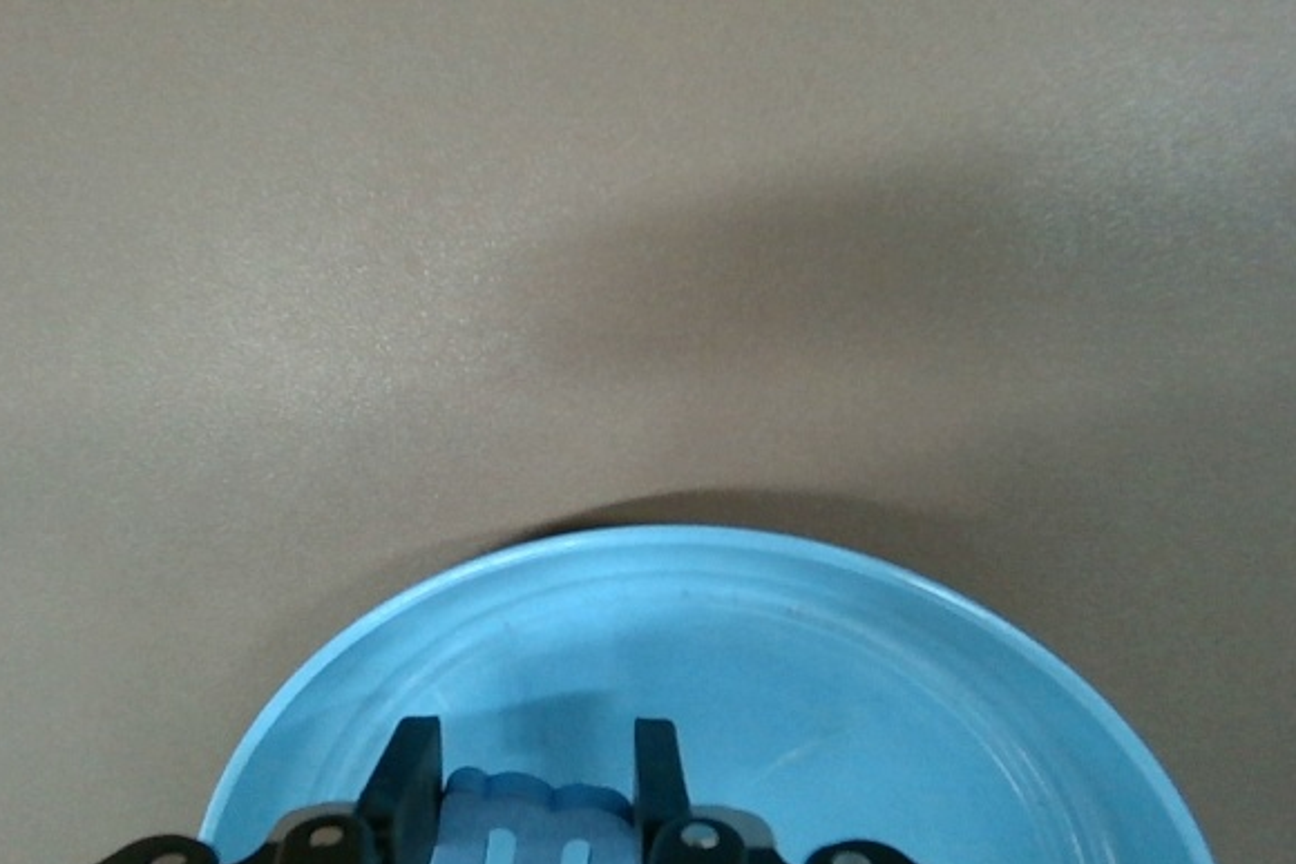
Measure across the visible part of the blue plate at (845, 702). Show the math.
Actual span ≈ 15.4 cm
Edge pixels: (304, 667), (1183, 804)
Span in pixels = √((1183 − 304)² + (804 − 667)²) = 890 px
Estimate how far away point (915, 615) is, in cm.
15.3
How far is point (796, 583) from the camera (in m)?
0.16
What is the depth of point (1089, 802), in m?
0.16
